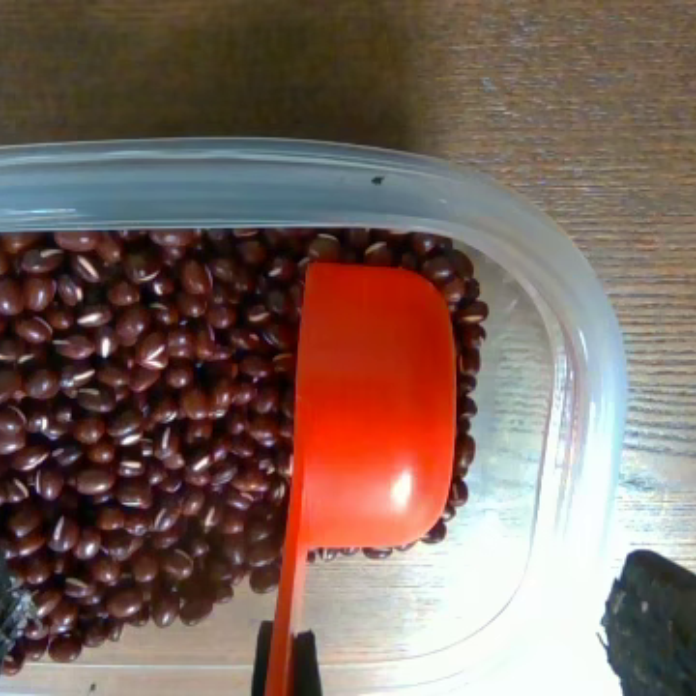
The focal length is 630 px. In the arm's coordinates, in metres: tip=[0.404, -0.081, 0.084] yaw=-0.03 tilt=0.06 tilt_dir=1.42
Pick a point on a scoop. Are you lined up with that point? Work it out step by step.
Scoop: pixel (374, 368)
Spot straight below the gripper: (318, 509)
Error right in the image ≈ 0.009 m
Error up in the image ≈ 0.024 m
Image right, in the arm's axes = (cos(yaw), sin(yaw)) = (cos(-0.03), sin(-0.03)) = (1.000, -0.030)
Image up, in the arm's axes = (-sin(yaw), cos(yaw)) = (0.030, 1.000)
Move = error right × image right + error up × image up = 0.009 × (1.000, -0.030) + 0.024 × (0.030, 1.000) = (0.010, 0.024) m
New position = tip + move = (0.404, -0.081) + (0.010, 0.024) = (0.414, -0.057) m
Length of the move = √(0.010² + 0.024²) = 0.026 m
Lined up (within 0.02 m)? 0.026 ≥ 0.02, so no
